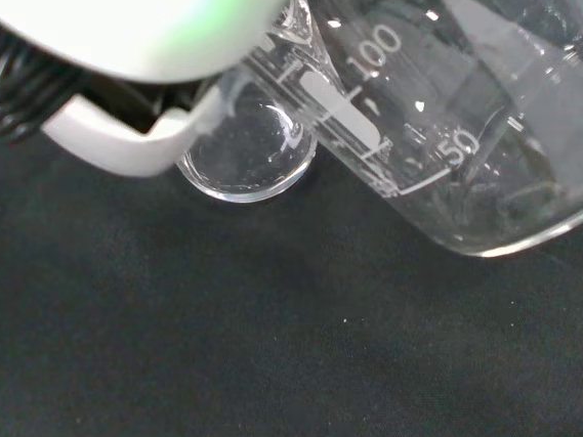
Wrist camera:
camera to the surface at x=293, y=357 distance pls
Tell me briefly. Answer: In this image, the depth of the surface at x=293, y=357 is roughly 23 centimeters.
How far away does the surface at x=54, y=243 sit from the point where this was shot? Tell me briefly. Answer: From the lens, the surface at x=54, y=243 is about 27 centimeters away.
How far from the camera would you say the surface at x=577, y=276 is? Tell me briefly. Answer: Measured from the camera, the surface at x=577, y=276 is 23 centimeters away.
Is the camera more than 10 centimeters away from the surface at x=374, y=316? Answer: yes
